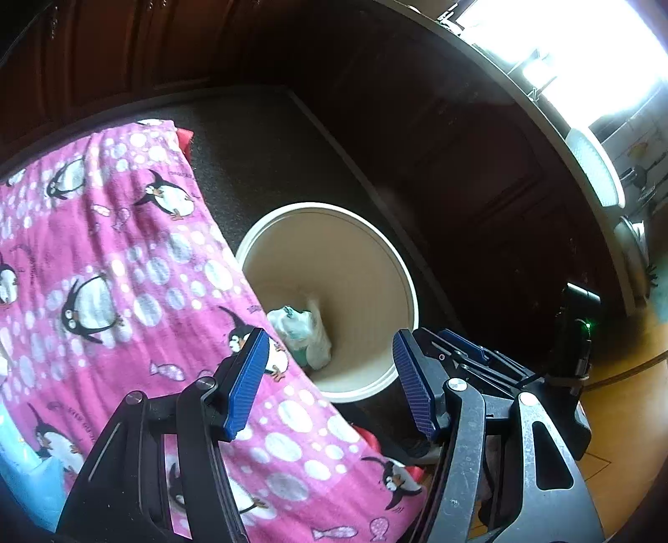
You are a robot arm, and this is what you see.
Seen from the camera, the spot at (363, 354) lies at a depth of 42.1 centimeters.
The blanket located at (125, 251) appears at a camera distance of 14.5 centimeters.
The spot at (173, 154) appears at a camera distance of 19.5 centimeters.
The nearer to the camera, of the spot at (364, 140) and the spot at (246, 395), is the spot at (246, 395).
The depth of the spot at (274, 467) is 12.1 centimeters.
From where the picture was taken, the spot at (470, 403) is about 6.3 centimeters away.
